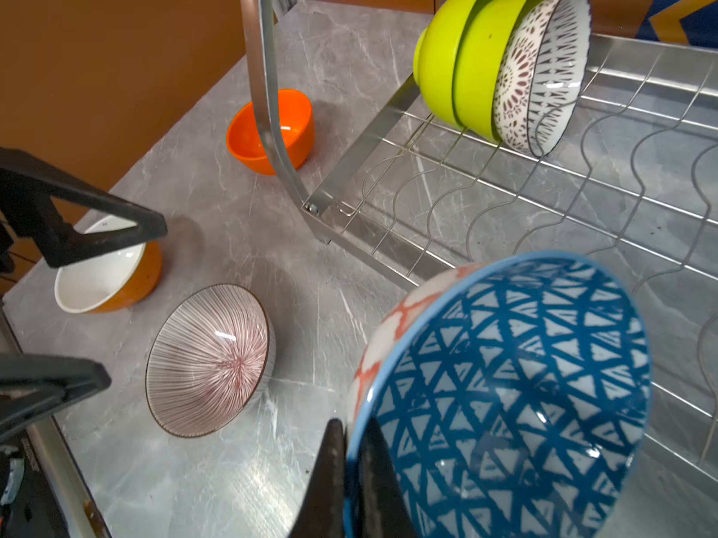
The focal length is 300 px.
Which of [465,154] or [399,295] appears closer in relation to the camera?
[399,295]

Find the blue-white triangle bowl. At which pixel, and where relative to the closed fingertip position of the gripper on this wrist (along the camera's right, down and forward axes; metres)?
(505, 396), offset (0.072, 0.009, 0.052)

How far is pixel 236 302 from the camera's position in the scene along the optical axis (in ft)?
0.94

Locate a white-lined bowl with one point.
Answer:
(100,279)

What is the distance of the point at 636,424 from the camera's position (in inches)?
5.16

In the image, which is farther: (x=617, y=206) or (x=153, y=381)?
(x=617, y=206)

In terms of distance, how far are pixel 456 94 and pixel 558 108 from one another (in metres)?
0.10

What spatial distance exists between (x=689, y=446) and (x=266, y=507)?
11.96 inches

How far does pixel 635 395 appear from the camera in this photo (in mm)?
131

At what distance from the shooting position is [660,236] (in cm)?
26.1

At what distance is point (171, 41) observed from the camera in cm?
51.3

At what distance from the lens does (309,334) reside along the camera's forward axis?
0.30 metres

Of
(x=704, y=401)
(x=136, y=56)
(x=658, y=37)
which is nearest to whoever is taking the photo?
(x=704, y=401)

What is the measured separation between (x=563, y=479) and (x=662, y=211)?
0.849 feet

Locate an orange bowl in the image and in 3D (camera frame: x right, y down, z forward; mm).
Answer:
(291, 122), at (-89, -180, 392)

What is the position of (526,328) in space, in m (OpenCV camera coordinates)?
(0.077, 0.025, 0.141)

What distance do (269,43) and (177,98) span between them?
0.49 m

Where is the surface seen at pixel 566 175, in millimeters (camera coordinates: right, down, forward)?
(208, -89, 305)

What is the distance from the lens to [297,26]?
561 mm

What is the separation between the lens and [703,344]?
0.22 m
